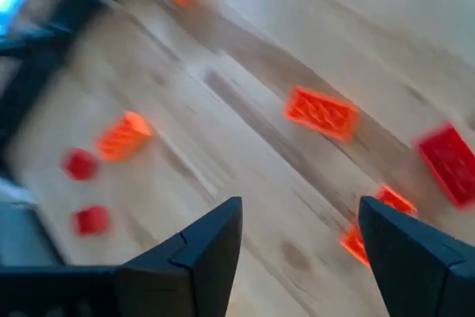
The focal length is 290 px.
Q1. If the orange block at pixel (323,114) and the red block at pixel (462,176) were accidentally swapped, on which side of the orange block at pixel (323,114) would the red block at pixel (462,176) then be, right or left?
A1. left

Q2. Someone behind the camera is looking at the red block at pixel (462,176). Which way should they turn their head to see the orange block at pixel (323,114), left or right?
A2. left

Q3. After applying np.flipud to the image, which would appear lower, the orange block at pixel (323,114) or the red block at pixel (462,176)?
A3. the orange block

